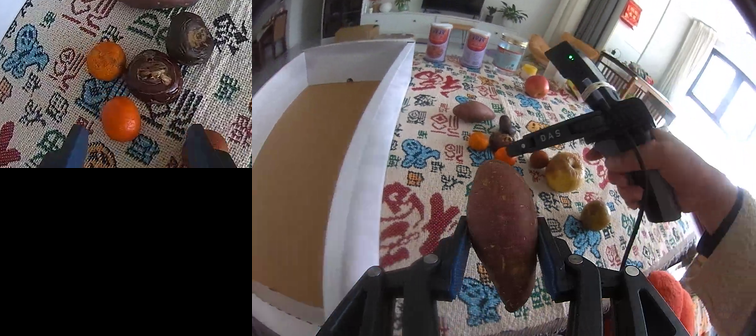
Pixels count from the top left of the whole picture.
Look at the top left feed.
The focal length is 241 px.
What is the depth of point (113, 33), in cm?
22.0
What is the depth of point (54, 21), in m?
0.239
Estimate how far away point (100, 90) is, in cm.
20.3
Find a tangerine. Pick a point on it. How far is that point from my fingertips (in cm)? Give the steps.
Where the fingertips would meet: at (137, 134), depth ~ 12.9 cm
Tangerine: at (120, 118), depth ~ 16.2 cm
Forward = object depth - fingertip depth = 16.2 - 12.9 = 3.3 cm
Right of the fingertips ~ -1.1 cm
Down from the fingertips ~ -0.2 cm
Distance = sqrt(forward**2 + right**2 + down**2) = sqrt(3.3**2 + (-1.1)**2 + (-0.2)**2) = 3.5 cm
